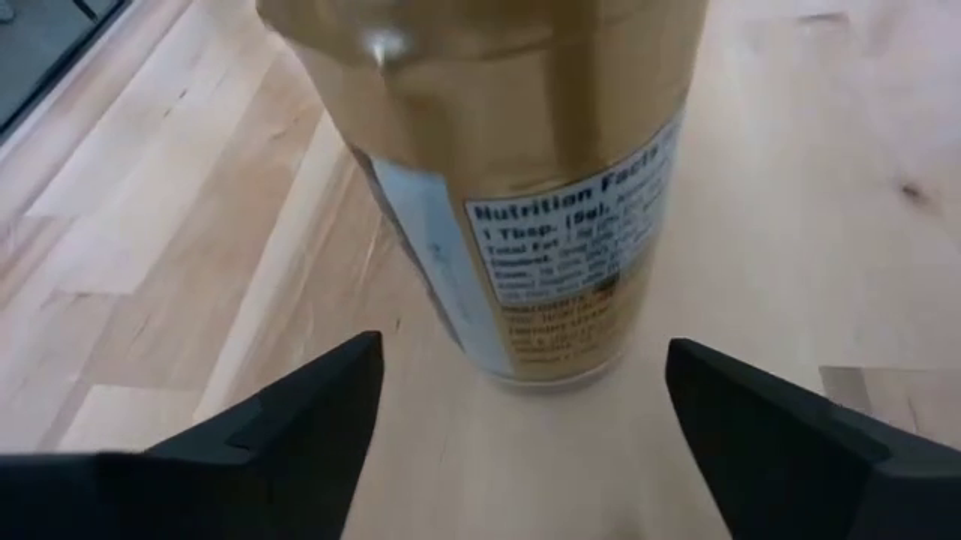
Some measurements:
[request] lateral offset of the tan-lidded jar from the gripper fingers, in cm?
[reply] 0.8 centimeters left.
